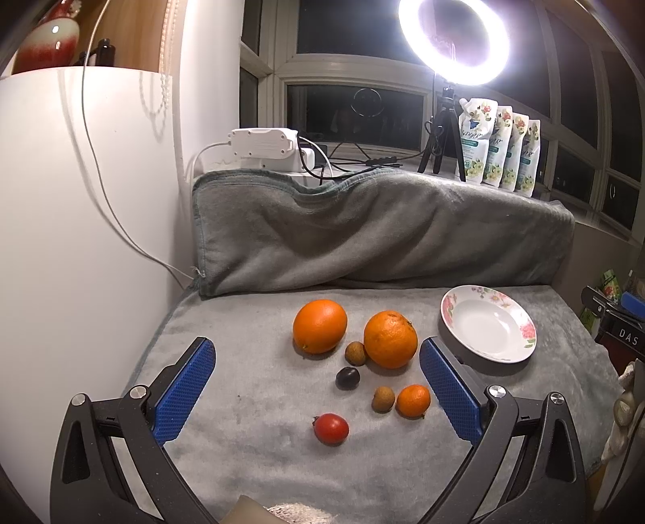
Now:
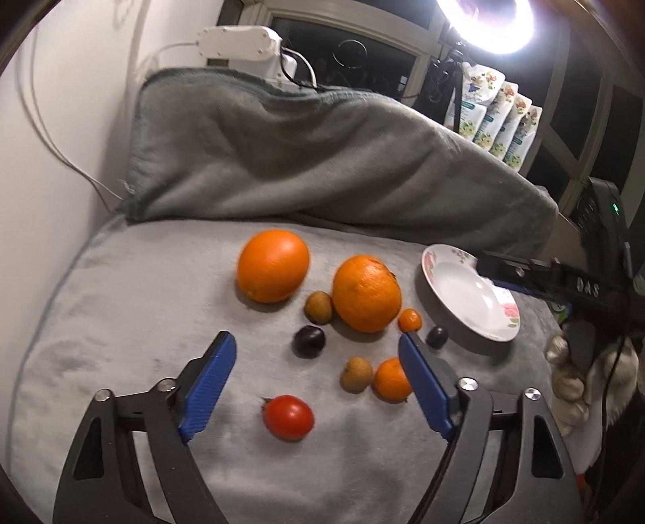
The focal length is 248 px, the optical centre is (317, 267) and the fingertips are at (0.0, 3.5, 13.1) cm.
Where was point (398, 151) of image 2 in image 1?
[409, 216]
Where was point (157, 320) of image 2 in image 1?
[236, 369]
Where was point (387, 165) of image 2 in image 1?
[402, 230]
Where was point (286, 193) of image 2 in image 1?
[325, 266]
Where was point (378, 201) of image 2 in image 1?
[401, 259]
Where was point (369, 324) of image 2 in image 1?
[391, 362]
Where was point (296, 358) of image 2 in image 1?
[339, 390]
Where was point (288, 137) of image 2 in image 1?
[319, 223]
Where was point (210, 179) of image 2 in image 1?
[264, 261]
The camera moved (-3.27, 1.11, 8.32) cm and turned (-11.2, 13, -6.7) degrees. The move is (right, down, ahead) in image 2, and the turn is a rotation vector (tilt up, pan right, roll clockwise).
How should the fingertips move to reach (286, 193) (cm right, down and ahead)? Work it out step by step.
Match in image 1: (325, 266)
Lens distortion: too large to triangulate
Depth ≈ 30.5 cm
Right of the camera ≈ -4.0 cm
Down from the camera ≈ -9.5 cm
From the fingertips = (right, down, depth) − fingertips = (-4.0, -9.5, 30.5) − (0.0, 3.5, 13.1) = (-4.0, -13.0, 17.4) cm
Would closing now pinch that exact spot? no
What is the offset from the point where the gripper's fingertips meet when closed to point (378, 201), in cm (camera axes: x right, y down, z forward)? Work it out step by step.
Match in image 1: (401, 259)
Lens distortion: small
Corrected for the turn = (401, 259) rotated by (11.2, -13, 6.7) degrees = (346, 218)
Disparity in x = 346 − 378 = -32 px
Pixels from centre = 346 − 317 = 29 px
Depth = (focal length × move right − pixels from centre × move ahead) / disparity = (248 × (-3.27) − 29 × 8.32) / (-32) = (-810.96 − 241.28) / (-32) = -1052.24 / (-32) = 32.9 cm
Right of the camera ≈ 8.4 cm
Down from the camera ≈ -9.2 cm
From the fingertips = (right, down, depth) − fingertips = (8.4, -9.2, 32.9) − (0.0, 3.5, 13.1) = (8.4, -12.7, 19.8) cm
Would closing now pinch that exact spot? no
